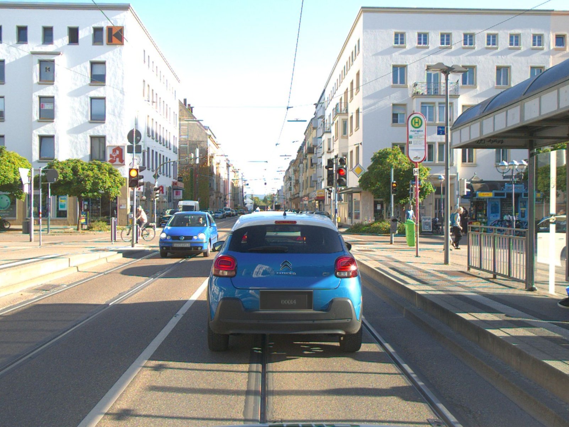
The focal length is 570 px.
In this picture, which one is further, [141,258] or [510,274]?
[141,258]

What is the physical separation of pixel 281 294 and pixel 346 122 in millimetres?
53325

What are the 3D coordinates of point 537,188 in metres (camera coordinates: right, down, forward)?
(4.11, -0.39, 9.34)

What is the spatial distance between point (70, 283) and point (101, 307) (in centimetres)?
342

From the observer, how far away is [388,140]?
49.4 meters

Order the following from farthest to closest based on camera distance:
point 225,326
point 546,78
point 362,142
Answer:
1. point 362,142
2. point 546,78
3. point 225,326

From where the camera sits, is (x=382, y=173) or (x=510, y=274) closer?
(x=510, y=274)

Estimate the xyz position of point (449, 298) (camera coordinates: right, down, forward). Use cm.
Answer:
(228, 112, 794)

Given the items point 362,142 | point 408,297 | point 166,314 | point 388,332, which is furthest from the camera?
point 362,142

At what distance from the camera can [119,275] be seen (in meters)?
13.6

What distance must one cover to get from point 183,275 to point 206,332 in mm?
6423

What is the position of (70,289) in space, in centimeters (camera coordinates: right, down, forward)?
(-419, 142, 1127)

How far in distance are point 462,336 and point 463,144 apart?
348 cm

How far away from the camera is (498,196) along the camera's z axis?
39.0 meters

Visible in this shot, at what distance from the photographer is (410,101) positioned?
4938cm

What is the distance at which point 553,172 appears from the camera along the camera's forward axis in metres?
8.79

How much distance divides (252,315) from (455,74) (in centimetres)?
1046

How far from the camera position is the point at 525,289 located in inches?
364

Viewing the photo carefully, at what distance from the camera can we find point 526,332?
5708 mm

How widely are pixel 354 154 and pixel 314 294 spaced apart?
160ft

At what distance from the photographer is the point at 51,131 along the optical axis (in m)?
48.2

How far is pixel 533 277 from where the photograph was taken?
459 inches

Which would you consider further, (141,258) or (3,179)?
(3,179)
